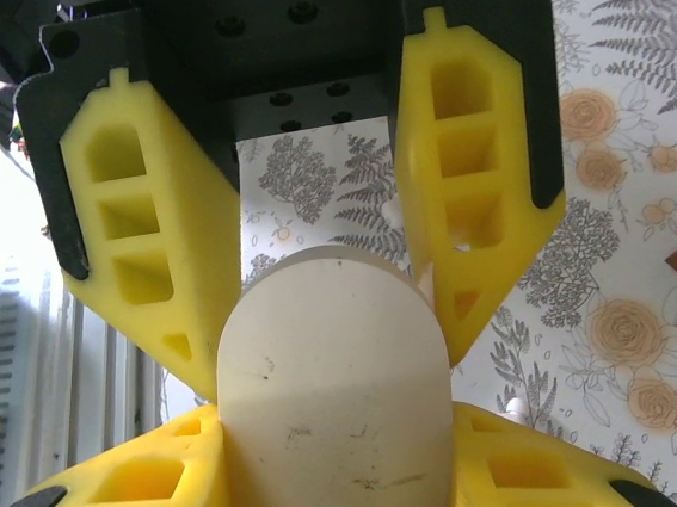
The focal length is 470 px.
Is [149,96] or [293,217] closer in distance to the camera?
[149,96]

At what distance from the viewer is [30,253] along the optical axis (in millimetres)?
382

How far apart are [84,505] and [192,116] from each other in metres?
0.078

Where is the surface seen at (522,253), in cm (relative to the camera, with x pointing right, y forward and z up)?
(3.3, 8.3, 0.0)

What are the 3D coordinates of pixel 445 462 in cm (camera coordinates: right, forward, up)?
(1.7, 7.5, -3.3)

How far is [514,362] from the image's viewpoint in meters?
0.288

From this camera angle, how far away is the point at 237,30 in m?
0.101

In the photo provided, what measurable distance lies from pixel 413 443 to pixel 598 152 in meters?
0.302

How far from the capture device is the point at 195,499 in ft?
0.197

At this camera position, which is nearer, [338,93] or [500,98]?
[500,98]

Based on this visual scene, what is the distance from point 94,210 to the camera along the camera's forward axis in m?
0.085

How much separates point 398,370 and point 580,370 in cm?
25.0

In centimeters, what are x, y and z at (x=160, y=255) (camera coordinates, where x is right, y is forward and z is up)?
(-3.3, 8.7, 0.0)

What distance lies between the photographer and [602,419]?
0.270 meters

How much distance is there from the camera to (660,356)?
0.273m

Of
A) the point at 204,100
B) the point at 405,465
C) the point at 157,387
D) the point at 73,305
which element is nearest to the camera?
the point at 405,465

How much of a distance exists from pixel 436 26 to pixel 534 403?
0.851 ft

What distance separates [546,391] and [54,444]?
0.342 metres

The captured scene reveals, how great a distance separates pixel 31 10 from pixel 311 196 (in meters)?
0.226

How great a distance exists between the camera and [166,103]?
0.088 m

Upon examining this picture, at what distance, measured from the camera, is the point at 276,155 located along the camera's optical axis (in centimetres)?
36.0

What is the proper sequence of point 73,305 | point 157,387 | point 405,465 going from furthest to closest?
point 73,305 → point 157,387 → point 405,465

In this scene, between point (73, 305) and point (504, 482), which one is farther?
point (73, 305)
